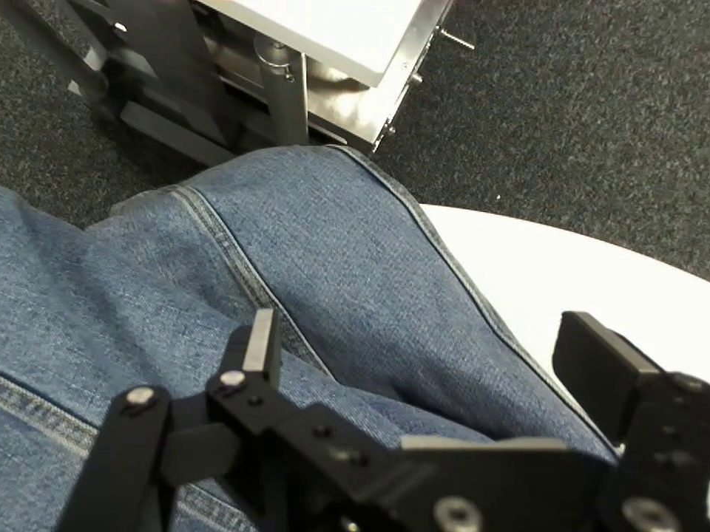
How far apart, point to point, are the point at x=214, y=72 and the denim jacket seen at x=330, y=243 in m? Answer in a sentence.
As the crow flies, the point at x=214, y=72 to the denim jacket seen at x=330, y=243 is 0.539 m.
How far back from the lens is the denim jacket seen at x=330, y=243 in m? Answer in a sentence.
Measured from the camera, the denim jacket seen at x=330, y=243 is 0.313 m away.
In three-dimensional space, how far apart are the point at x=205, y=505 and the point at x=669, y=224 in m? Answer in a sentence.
The actual distance between the point at x=205, y=505 and the point at x=669, y=224 is close to 1.195 m.
